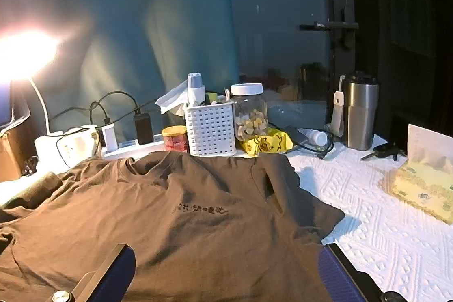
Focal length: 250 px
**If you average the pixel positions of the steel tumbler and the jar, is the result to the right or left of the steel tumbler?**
left

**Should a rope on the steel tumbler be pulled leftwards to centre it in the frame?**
yes

